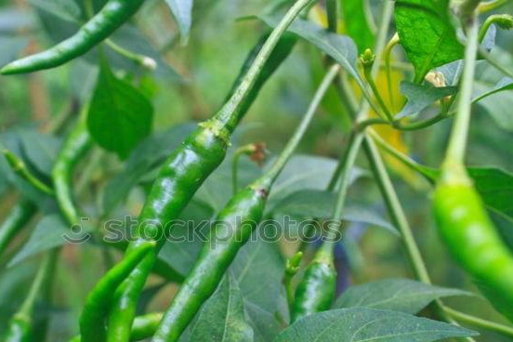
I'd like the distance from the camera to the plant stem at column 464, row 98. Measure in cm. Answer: I'd say 20.4 centimeters.
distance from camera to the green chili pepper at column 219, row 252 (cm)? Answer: Estimated at 25.4 centimeters.
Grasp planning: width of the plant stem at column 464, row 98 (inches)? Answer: Roughly 0.1 inches.
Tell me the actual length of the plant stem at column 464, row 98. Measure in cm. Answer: Somewhere around 2.9 centimeters.
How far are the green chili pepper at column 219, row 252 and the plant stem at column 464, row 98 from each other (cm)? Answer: About 7.6 centimeters, straight-line.
